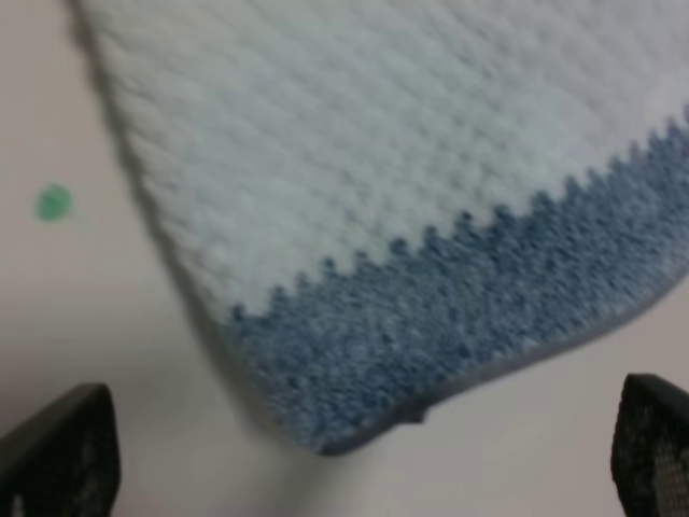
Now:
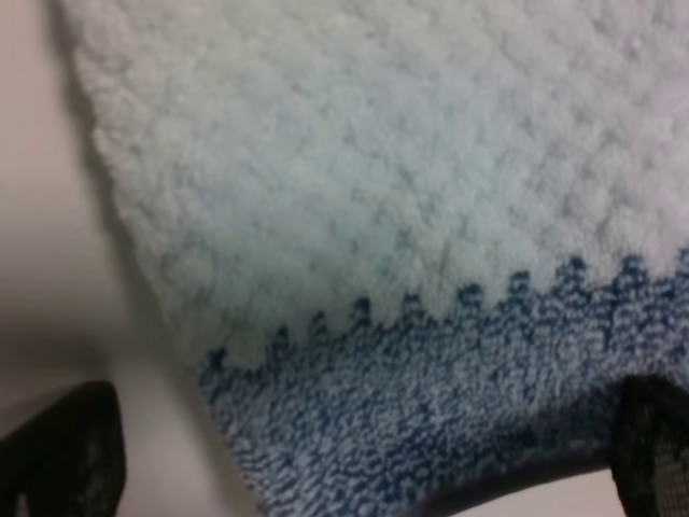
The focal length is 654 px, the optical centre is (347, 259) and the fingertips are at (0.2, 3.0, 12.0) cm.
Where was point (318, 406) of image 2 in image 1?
[311, 343]
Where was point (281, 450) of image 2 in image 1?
[289, 376]
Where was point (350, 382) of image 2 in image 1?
[331, 324]
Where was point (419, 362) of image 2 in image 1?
[375, 300]
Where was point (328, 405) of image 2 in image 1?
[318, 342]
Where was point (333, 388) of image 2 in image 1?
[319, 329]
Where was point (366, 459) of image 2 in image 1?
[349, 379]
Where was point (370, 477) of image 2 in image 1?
[354, 392]
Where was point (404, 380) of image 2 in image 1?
[367, 316]
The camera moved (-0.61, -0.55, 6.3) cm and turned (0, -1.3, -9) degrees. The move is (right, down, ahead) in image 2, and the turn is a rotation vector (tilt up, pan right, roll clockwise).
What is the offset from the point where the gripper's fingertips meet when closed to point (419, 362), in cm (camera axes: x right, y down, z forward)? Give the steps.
In image 1: (375, 300)
Lens distortion: small
Corrected for the turn = (375, 300) rotated by (0, 1.3, 9) degrees = (383, 305)
Disparity in y = 305 − 362 = -57 px
Pixels from centre = 305 − 259 = 46 px
Depth = (focal length × move down − pixels from centre × move ahead) ÷ disparity = (654 × (-0.55) − 46 × 6.3) ÷ (-57) = (-359.7 − 289.8) ÷ (-57) = -649.5 ÷ (-57) = 11.4 cm
Right of the camera = (x − centre x) × depth ÷ focal length = (419 − 347) × 11.4 ÷ 654 = 1.3 cm
Down from the camera = (y − centre y) × depth ÷ focal length = (362 − 259) × 11.4 ÷ 654 = 1.8 cm
Offset = (right, down, depth) − fingertips = (1.3, 1.8, 11.4) − (0.2, 3.0, 12.0) = (1.1, -1.2, -0.6) cm
If I closed now, would that point be between the fingertips? maybe
